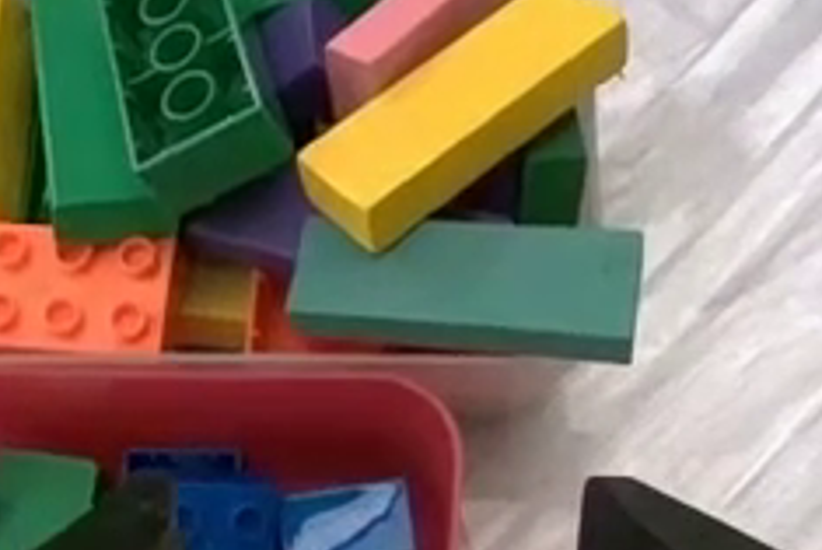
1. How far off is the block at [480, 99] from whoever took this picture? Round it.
24 centimetres
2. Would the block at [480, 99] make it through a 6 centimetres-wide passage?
yep
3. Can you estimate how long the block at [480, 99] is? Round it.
8 centimetres
